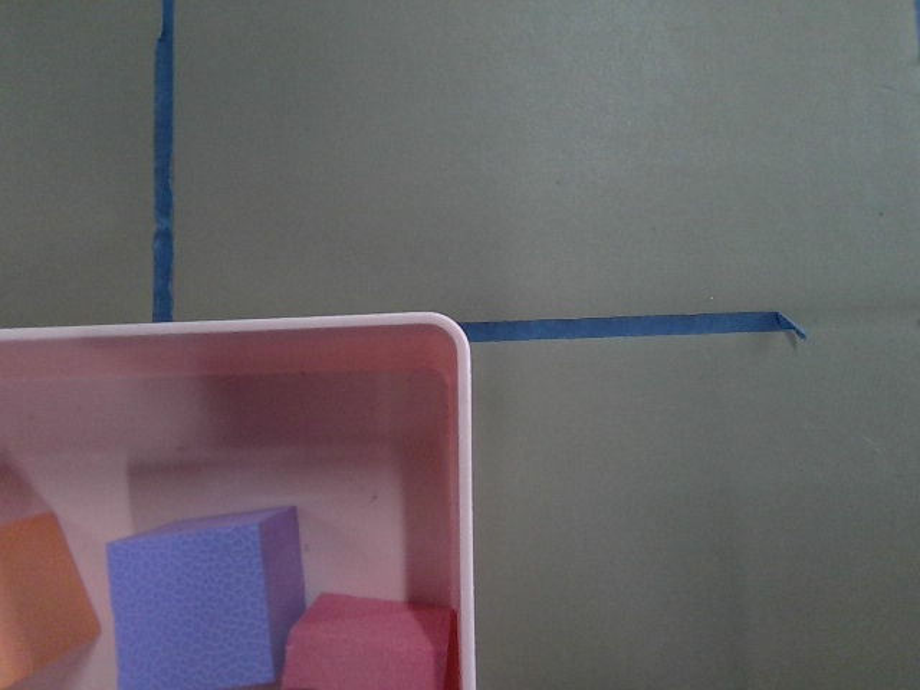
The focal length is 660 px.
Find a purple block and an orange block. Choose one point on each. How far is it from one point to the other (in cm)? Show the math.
Purple block: pixel (209, 588), depth: about 26.1 cm
Orange block: pixel (49, 618), depth: about 29.5 cm
Gap in the image plane: about 8.8 cm
Depth gap = 29.5 - 26.1 = 3.4 cm
Total distance = sqrt(gap in the image plane^2 + depth gap^2) = sqrt(8.8^2 + 3.4^2) = 9.4 cm
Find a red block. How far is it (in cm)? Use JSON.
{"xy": [352, 643], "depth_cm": 26.2}
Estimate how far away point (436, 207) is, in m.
0.342
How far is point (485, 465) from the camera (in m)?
0.327
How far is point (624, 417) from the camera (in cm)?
32.8
